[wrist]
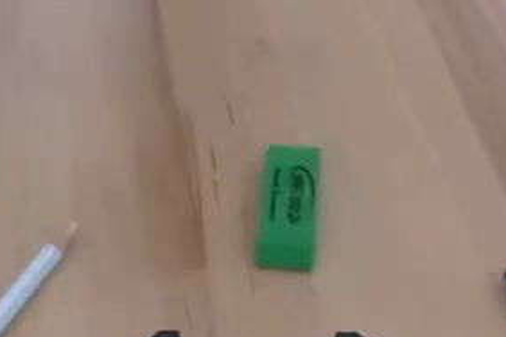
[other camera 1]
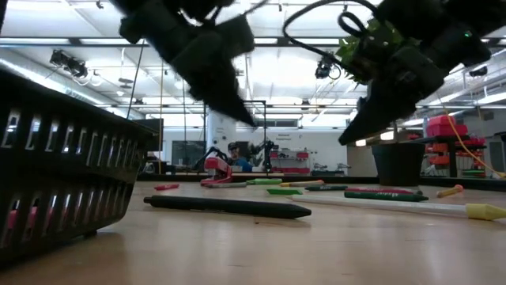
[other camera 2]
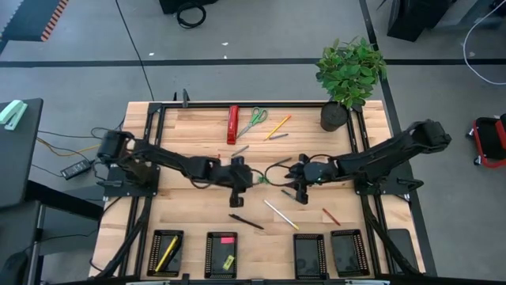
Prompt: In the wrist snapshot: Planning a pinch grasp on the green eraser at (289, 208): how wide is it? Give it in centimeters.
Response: 2.0

